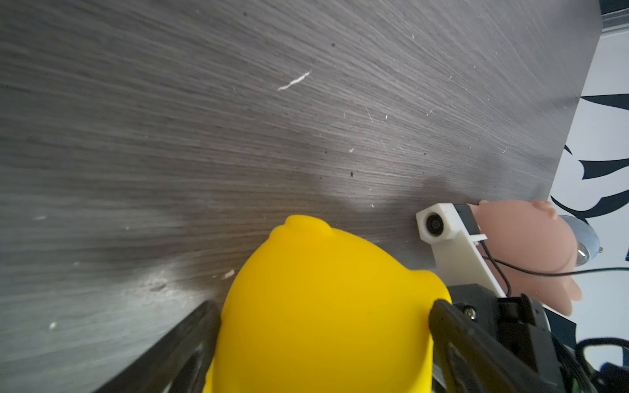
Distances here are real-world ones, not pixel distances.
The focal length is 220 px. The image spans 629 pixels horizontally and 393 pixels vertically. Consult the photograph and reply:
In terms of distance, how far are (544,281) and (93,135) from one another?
1.111 ft

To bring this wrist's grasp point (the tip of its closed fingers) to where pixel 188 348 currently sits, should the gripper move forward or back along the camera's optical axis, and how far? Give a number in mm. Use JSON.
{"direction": "back", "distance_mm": 20}

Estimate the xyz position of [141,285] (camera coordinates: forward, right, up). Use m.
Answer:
(0.110, -0.089, -0.045)

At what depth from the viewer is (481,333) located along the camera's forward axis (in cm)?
7.4

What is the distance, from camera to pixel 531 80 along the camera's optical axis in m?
0.321

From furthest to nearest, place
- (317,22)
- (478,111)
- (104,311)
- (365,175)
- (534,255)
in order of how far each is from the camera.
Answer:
(478,111)
(534,255)
(365,175)
(317,22)
(104,311)

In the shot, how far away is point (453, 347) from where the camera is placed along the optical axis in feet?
0.261

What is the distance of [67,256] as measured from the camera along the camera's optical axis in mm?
93

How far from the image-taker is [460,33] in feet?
0.675

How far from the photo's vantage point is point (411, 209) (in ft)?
0.724

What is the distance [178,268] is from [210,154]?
2.33 inches

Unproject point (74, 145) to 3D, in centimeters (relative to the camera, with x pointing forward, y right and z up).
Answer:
(8.7, -9.8, 1.6)

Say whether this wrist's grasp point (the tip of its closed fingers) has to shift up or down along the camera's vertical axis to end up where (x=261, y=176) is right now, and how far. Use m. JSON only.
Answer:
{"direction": "up", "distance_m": 0.057}

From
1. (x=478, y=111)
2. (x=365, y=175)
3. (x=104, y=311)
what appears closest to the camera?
(x=104, y=311)

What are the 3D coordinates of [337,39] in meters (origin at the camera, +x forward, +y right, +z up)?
(0.140, 0.011, 0.089)

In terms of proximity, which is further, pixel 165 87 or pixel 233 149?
pixel 233 149

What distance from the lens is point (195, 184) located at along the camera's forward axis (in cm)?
11.3

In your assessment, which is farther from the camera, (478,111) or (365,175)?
(478,111)

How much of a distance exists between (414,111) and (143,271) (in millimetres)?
216

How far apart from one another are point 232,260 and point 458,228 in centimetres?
17.7

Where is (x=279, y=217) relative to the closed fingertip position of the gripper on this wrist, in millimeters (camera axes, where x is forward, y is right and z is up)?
(49, -27, 33)

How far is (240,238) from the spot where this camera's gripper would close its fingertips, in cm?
6.5

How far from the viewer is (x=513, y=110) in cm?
30.5

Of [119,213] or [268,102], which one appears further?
[268,102]

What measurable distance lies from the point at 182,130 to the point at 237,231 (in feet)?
0.191

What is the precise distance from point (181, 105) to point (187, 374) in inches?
4.08

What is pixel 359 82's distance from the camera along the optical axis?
15.6cm
